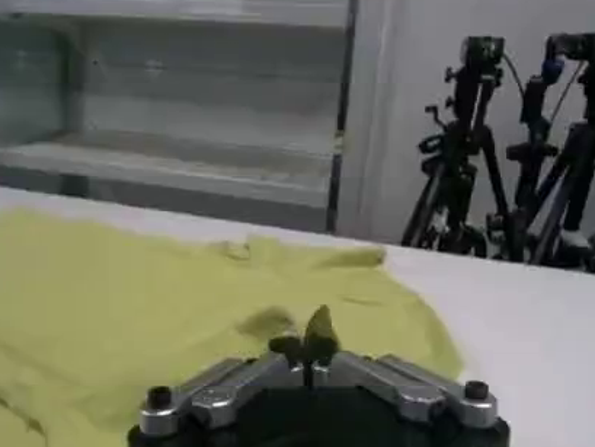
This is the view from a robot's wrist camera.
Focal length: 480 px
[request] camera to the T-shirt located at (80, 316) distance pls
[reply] 366 mm
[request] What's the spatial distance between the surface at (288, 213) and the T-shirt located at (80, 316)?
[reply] 1074 mm
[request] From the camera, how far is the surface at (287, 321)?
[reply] 367 mm
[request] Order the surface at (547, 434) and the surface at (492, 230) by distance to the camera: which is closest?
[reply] the surface at (547, 434)
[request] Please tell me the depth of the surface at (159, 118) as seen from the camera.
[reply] 1488 mm
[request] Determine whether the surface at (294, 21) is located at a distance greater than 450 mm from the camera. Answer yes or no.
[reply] yes
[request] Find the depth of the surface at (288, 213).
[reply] 1426 mm
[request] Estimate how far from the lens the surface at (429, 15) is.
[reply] 1402 mm
